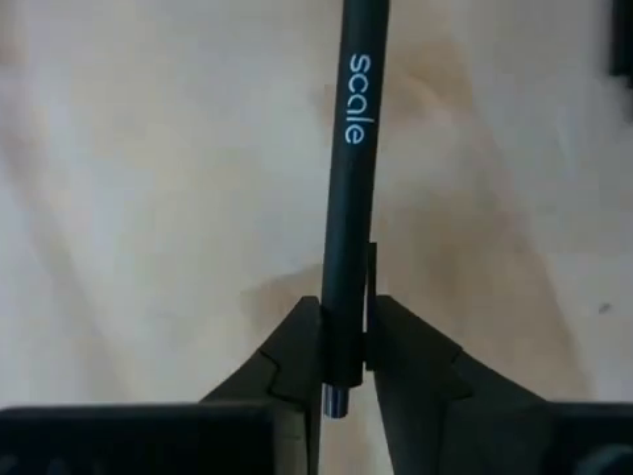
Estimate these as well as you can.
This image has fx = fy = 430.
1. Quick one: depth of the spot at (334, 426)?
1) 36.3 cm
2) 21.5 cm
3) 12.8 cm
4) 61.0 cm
3
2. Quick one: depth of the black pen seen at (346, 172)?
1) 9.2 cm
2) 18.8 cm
1
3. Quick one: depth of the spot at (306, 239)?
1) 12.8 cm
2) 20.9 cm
1
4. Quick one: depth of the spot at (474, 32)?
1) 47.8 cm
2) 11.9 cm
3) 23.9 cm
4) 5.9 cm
2
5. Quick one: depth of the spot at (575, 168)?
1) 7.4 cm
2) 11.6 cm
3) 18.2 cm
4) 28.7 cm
2
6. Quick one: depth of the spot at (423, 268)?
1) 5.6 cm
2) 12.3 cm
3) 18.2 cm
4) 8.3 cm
2
